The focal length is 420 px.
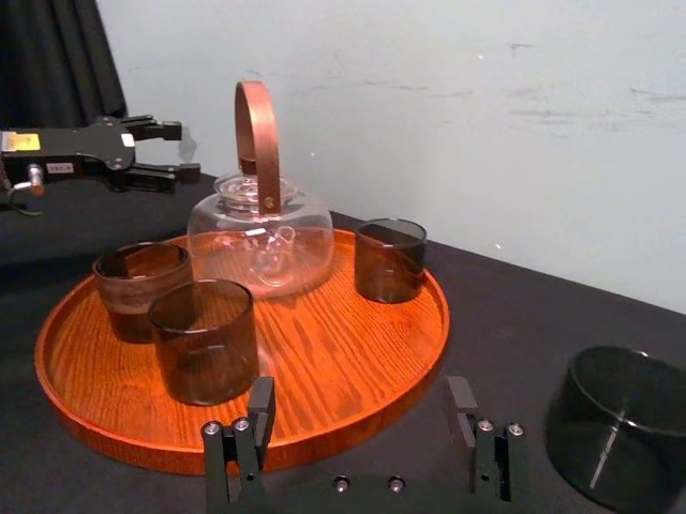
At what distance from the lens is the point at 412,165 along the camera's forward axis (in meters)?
0.526

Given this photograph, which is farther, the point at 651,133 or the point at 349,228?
the point at 349,228

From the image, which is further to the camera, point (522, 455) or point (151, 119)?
point (151, 119)

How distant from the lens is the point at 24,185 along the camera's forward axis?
325 millimetres

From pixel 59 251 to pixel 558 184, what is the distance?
1.837 feet

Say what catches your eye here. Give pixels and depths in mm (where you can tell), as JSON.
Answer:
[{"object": "tray", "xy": [354, 354], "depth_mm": 320}, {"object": "glass", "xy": [622, 429]}]

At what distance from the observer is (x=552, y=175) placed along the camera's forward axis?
1.390 ft

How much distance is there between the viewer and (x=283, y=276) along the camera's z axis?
372 mm

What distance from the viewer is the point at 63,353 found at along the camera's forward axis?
31.4 cm

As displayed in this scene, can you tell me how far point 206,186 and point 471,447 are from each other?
0.689 meters

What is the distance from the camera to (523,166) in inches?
17.29

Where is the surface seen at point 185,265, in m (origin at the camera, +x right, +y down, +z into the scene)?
(-0.125, 0.001, 0.330)

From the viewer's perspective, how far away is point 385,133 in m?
0.537

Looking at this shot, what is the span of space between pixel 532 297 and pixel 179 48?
0.731 metres

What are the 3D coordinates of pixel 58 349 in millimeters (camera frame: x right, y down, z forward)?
(-219, 66, 319)

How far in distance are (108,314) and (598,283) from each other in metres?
0.451

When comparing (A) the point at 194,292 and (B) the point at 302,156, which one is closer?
(A) the point at 194,292

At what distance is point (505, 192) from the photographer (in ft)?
1.510
